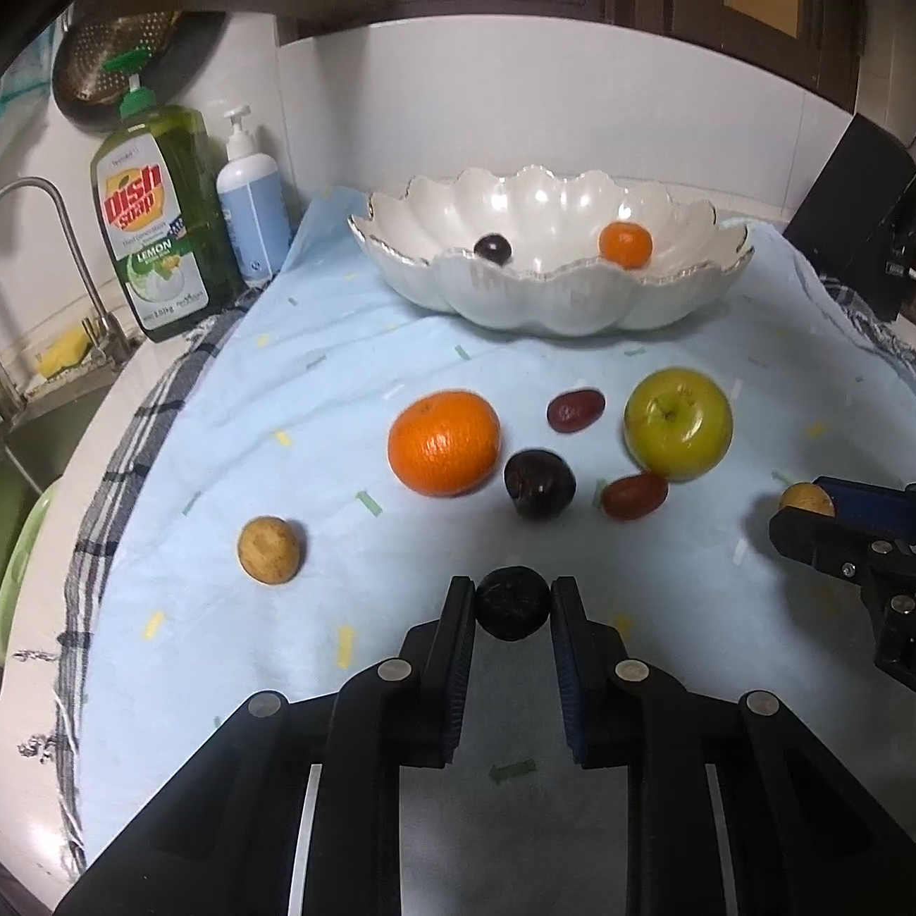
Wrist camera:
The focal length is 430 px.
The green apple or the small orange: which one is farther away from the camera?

small orange

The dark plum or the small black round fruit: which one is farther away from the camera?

dark plum

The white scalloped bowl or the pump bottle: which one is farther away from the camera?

pump bottle

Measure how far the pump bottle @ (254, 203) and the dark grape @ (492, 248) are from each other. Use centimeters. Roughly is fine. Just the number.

22

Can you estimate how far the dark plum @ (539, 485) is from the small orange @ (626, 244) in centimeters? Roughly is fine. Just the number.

25

